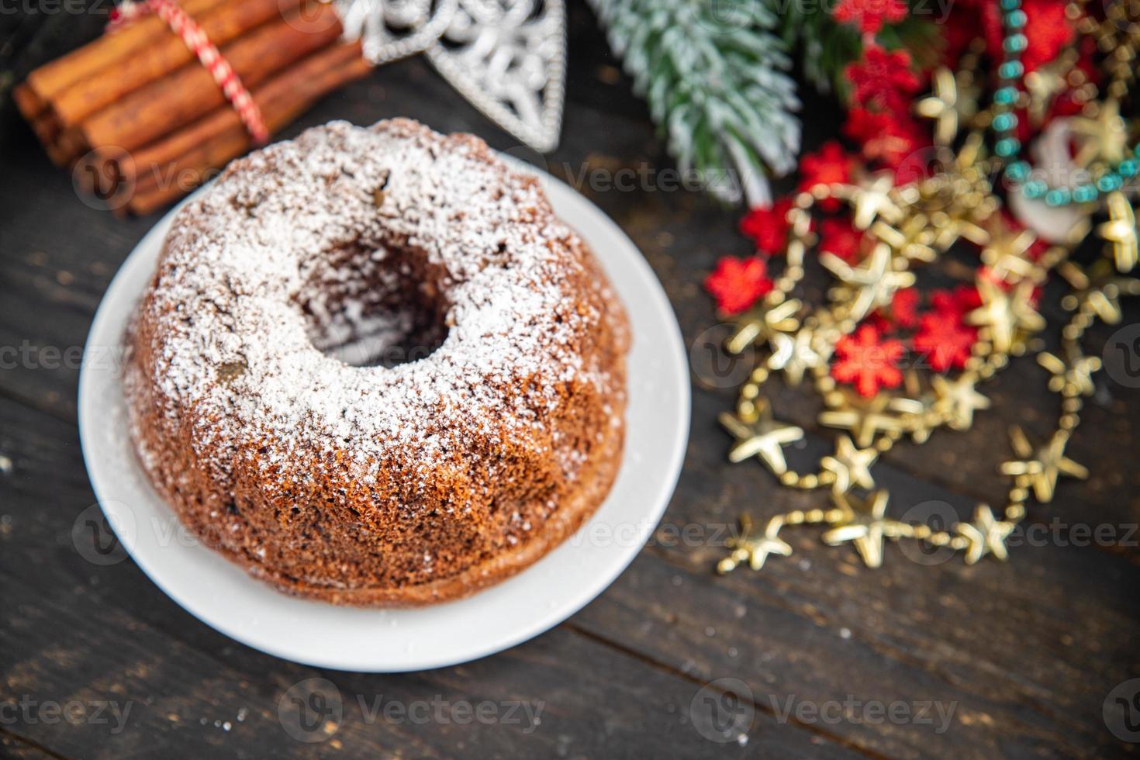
Out of the white ceramic plate and the gold star near (868, 279), which one is the farther away? Format: JSON -> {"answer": "gold star"}
Roughly how far is the cinnamon stick near (229, 131) from the gold star near (868, 279) in the actual scene? In centimeters, please. Format: JSON -> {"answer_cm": 23.9}
Do you think the white ornament near (1054, 177) or the point at (459, 267) is closer to the camera? Format: JSON -> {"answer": "point at (459, 267)"}
what depth is the cinnamon stick near (229, 131) at
In centimeters, please. Format: JSON -> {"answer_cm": 47.1}
What margin of depth does the point at (559, 43) have over the point at (202, 440)? In centimeters, please. Format: JSON -> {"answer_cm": 12.1}
Distance of the point at (674, 637) from camera < 100 cm? Format: JSON -> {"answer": true}
